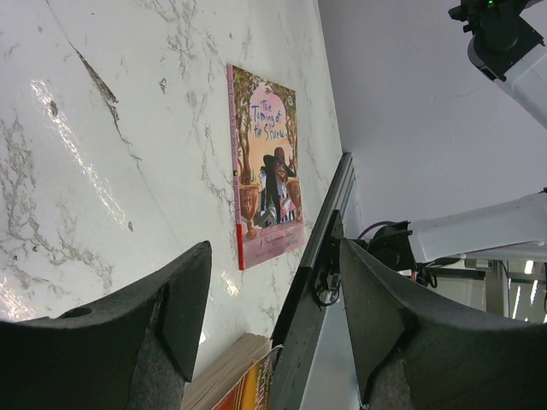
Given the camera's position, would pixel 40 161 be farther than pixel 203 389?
No

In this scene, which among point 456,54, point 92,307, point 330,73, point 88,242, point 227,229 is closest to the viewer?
point 92,307

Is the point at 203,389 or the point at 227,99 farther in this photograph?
the point at 227,99

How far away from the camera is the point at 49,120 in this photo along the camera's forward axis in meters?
0.17

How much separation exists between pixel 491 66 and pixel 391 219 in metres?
0.51

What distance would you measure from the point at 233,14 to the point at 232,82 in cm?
7.2

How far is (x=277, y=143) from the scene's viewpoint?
38.5 centimetres

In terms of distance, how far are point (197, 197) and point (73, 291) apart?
117 millimetres

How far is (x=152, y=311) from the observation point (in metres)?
0.08

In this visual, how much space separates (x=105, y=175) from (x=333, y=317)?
1.799ft

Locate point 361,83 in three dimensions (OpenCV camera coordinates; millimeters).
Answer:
(174, -257, 695)

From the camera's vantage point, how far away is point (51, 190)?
0.544 feet

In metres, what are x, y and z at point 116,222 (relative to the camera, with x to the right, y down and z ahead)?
(-0.098, 0.010, 0.201)

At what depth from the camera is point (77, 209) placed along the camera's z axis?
7.01 inches

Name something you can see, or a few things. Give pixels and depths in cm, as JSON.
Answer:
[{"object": "pink-purple book", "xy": [265, 162], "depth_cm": 36.7}, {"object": "black rail", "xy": [320, 256], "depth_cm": 55.3}]

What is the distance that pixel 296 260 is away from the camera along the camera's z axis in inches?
18.76

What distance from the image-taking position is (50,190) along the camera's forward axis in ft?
0.54

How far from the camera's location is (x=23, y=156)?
0.15m
